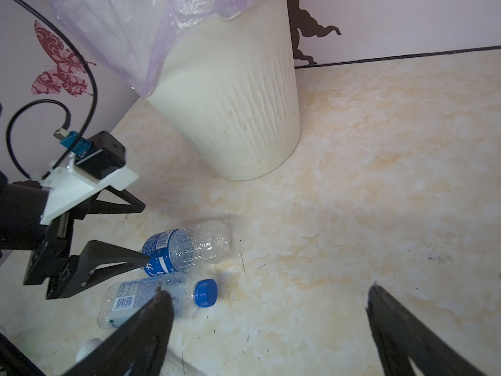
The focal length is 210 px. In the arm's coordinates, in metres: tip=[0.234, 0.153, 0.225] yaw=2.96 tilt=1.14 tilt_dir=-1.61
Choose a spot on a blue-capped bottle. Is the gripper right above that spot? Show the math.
Blue-capped bottle: at (181, 249)
Spot straight below the gripper: (318, 330)
Offset right in the image ≈ -0.174 m
Offset up in the image ≈ 0.090 m
Image right, in the arm's axes = (cos(yaw), sin(yaw)) = (cos(2.96), sin(2.96)) = (-0.984, 0.181)
Image up, in the arm's axes = (-sin(yaw), cos(yaw)) = (-0.181, -0.984)
Move = offset right × image right + offset up × image up = -0.174 × (-0.984, 0.181) + 0.090 × (-0.181, -0.984) = (0.155, -0.120) m
Goal = tip + move = (0.234, 0.153) + (0.155, -0.120) = (0.389, 0.033) m
Distance to move = √(0.155² + (-0.120)²) = 0.196 m
Lined up (within 0.02 m)? 0.196 ≥ 0.02, so no
